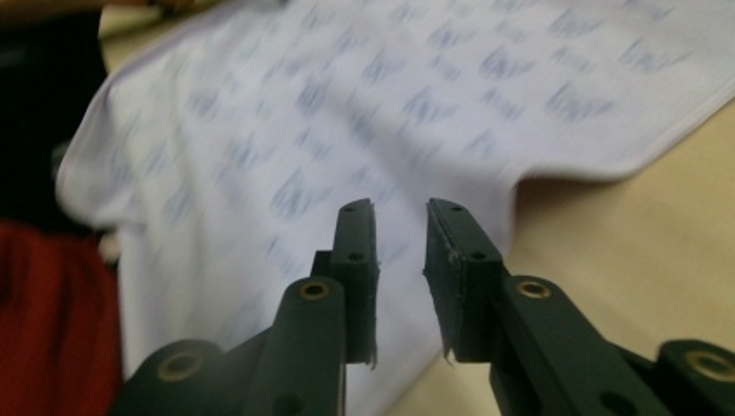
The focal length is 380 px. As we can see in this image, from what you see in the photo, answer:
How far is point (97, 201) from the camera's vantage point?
0.256m

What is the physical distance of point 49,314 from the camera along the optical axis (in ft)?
0.712

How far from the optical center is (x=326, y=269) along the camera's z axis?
0.081 m

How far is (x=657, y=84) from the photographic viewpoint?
0.680 feet

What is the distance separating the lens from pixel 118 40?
39.2 cm

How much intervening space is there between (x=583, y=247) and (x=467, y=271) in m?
0.113

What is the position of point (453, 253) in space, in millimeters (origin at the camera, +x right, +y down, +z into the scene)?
(18, 10, 79)

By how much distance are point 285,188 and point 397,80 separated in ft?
0.338

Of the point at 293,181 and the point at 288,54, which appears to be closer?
the point at 293,181

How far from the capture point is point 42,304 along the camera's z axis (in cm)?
22.1

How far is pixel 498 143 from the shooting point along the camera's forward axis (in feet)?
0.651

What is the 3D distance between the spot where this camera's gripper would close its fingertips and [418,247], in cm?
6.9

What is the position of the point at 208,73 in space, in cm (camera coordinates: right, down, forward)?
(-12.8, -10.9, 30.5)

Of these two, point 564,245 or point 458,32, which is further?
point 458,32

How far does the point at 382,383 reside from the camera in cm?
14.6

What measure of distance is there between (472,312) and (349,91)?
0.201 metres

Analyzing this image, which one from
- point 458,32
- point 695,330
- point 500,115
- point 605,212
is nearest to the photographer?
point 695,330

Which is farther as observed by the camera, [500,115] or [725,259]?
[500,115]

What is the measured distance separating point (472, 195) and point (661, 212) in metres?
0.080

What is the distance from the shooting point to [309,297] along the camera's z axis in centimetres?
6.8

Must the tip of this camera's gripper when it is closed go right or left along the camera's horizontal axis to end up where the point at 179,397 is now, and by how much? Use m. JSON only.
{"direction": "left", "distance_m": 0.035}

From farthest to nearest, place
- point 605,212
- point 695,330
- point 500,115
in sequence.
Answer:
point 500,115 → point 605,212 → point 695,330

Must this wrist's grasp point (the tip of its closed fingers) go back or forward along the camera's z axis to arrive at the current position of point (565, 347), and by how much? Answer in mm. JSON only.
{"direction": "back", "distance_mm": 58}

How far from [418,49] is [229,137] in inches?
5.73

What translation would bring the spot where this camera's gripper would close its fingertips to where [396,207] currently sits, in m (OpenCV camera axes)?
(0.006, -0.007, 0.083)

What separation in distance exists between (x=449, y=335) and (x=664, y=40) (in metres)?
0.252

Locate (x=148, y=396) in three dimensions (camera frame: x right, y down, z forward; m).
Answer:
(-0.030, 0.026, 0.052)
